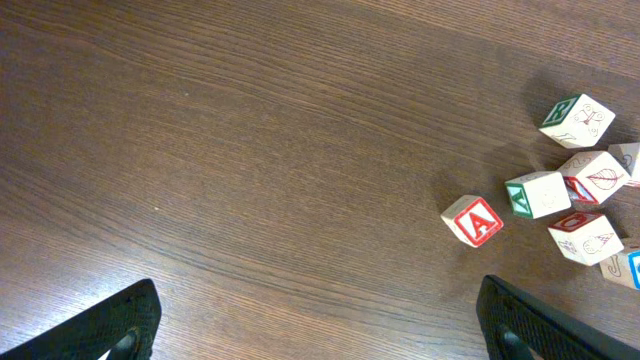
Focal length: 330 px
how far ahead of the gripper tips is the block located at (578, 119) along its axis Answer: 0.174 m
Would you need to slide right to line up with the block located at (578, 119)? Answer: Yes
In the gripper's own coordinates, how far up or down is the block located at (578, 119) from its approach axis? Answer: Up by 0.005 m
